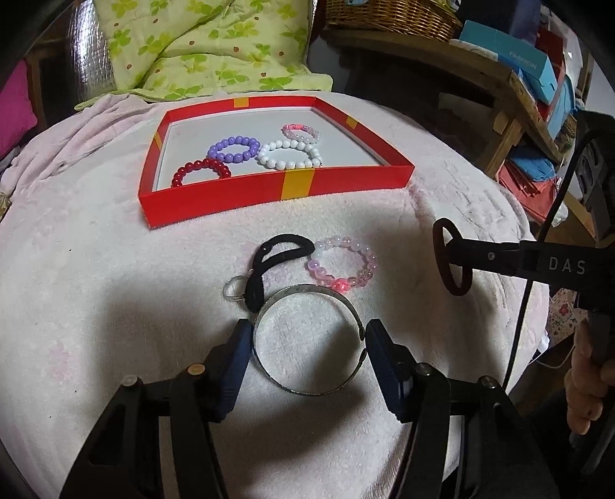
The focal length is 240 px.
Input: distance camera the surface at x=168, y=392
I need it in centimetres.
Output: 6.6 cm.
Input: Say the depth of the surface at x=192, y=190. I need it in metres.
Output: 0.149 m.
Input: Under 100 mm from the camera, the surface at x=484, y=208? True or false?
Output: False.
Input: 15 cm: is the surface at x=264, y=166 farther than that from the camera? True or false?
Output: True.
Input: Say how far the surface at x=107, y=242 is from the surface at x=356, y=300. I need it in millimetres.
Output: 207 mm.
